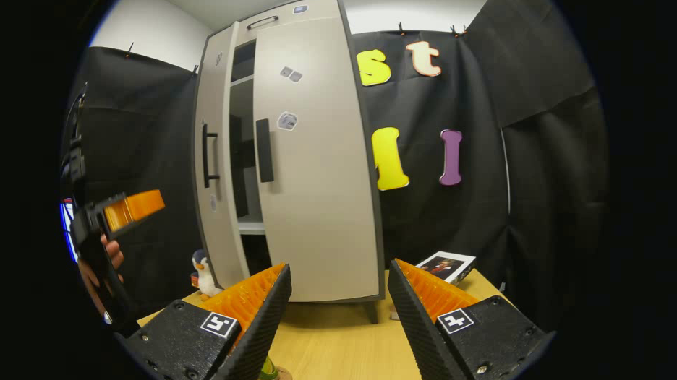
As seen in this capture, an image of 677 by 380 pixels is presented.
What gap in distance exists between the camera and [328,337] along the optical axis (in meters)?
0.438

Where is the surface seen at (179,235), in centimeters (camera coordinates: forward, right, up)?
(71.7, -67.7, -22.3)

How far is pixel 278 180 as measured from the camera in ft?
1.310

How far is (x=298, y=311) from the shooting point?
57.3cm

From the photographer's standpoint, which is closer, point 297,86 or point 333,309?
point 297,86

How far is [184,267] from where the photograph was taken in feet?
2.406

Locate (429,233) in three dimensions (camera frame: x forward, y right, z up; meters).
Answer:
(0.948, 0.428, -0.233)

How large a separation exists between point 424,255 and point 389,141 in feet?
2.069

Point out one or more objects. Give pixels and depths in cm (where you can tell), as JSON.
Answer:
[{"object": "flat picture card", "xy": [446, 266], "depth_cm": 52.3}, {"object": "toy penguin", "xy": [202, 270], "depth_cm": 54.3}, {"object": "desk", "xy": [339, 360]}]

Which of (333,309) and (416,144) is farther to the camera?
(416,144)

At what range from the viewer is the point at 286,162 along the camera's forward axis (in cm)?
39.6

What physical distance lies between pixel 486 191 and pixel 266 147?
1.010 metres

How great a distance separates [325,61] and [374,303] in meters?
0.734

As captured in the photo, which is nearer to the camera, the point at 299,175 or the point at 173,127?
the point at 299,175

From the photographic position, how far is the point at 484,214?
2.962ft

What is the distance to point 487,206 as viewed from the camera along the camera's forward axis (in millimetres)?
897

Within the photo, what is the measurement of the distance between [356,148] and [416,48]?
3.201 feet

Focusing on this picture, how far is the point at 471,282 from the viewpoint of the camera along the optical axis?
1.785 ft
